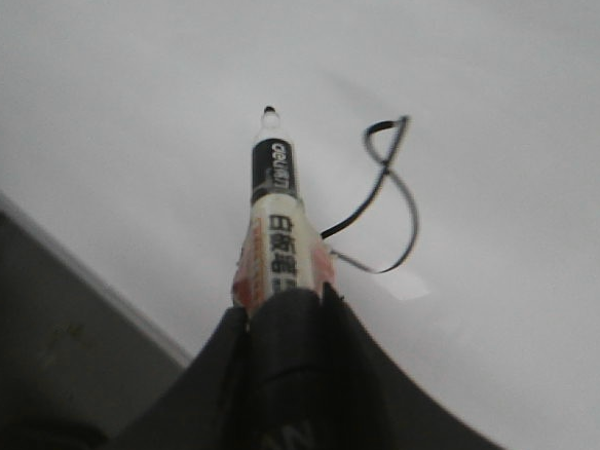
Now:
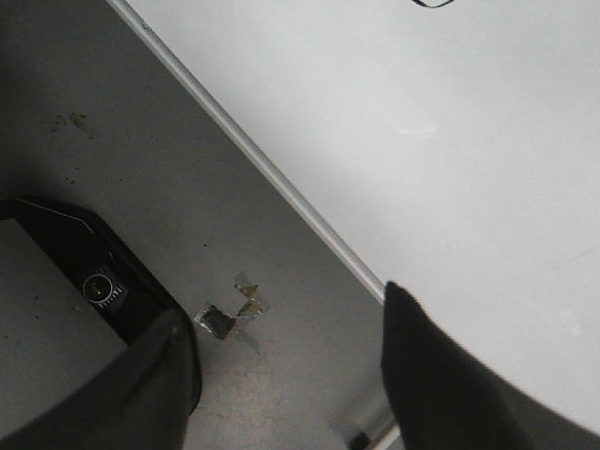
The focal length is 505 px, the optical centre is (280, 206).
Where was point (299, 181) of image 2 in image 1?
hidden
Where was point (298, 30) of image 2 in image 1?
hidden
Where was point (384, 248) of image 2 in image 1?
out of view
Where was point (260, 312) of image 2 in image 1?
out of view
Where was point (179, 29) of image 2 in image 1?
[134, 286]
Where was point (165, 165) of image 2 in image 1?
[168, 363]
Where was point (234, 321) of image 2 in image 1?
out of view
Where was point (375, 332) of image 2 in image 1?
out of view
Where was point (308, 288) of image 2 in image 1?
out of view
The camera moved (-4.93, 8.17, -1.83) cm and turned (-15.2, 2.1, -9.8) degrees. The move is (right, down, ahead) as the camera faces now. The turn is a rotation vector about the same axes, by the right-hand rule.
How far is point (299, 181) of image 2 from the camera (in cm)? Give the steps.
Same point in image 1: hidden, so can't triangulate
Estimated depth ≈ 43.2 cm
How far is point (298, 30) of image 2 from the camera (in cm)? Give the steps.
Same point in image 1: hidden, so can't triangulate
Estimated depth ≈ 35.9 cm
